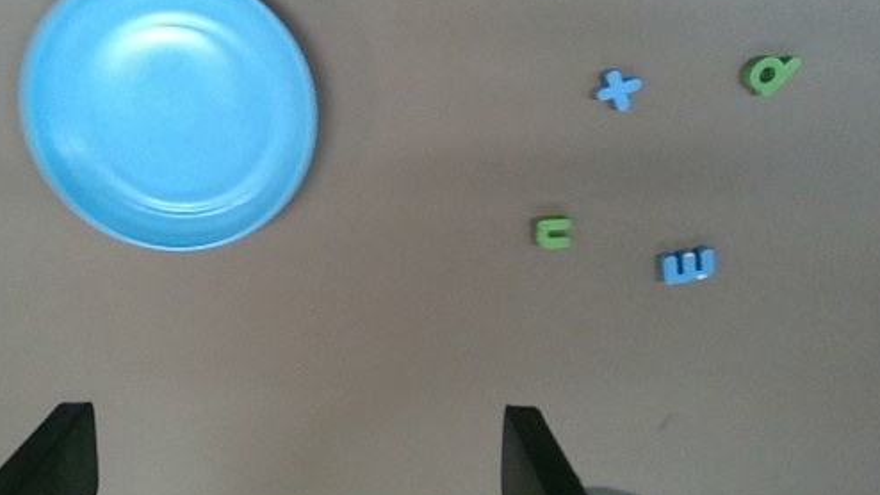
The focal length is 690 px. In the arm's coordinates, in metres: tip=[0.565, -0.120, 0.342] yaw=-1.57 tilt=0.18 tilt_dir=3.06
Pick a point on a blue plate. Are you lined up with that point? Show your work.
Blue plate: pixel (171, 105)
Where the gripper would land: (335, 141)
Gap right in the picture ≈ -0.115 m
Gap up in the picture ≈ 0.029 m
Picture right, in the arm's axes = (cos(yaw), sin(yaw)) = (cos(-1.57), sin(-1.57)) = (0.001, -1.000)
Picture up, in the arm's axes = (-sin(yaw), cos(yaw)) = (1.000, 0.001)
Move = gap right · picture right + gap up · picture up = -0.115 · (0.001, -1.000) + 0.029 · (1.000, 0.001) = (0.029, 0.115) m
Goal = tip + move = (0.565, -0.120) + (0.029, 0.115) = (0.594, -0.005) m
Distance to move = √(0.029² + 0.115²) = 0.119 m
Lined up (within 0.02 m)? 0.119 ≥ 0.02, so no
